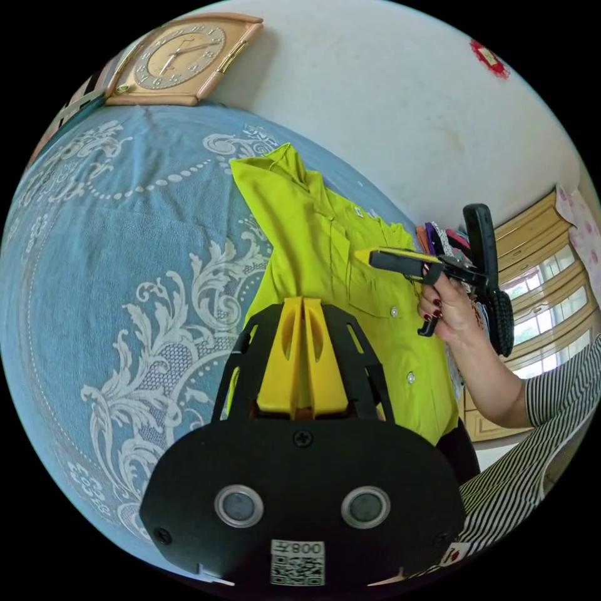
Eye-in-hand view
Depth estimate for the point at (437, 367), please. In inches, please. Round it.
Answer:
about 16 inches
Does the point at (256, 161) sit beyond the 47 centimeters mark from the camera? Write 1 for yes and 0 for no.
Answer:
0
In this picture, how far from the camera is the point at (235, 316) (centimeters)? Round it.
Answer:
about 17 centimeters
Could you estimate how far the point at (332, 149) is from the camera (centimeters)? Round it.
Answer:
about 58 centimeters
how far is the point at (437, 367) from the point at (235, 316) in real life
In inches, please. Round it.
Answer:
about 22 inches
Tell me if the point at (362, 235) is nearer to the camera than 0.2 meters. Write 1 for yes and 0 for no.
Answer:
0
